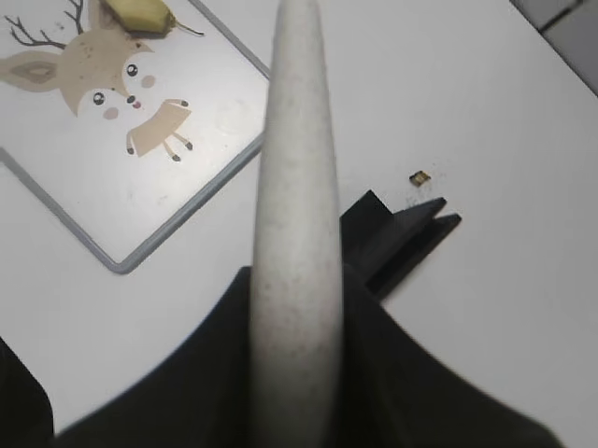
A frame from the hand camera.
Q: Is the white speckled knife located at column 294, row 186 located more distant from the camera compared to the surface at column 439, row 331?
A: no
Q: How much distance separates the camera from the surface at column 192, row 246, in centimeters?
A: 41.0 cm
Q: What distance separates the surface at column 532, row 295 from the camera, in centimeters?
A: 43.6 cm
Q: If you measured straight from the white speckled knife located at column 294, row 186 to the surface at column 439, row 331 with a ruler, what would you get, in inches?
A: 14.7 in
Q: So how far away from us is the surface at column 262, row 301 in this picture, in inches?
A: 3.5 in
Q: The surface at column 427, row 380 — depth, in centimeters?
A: 7.0 cm
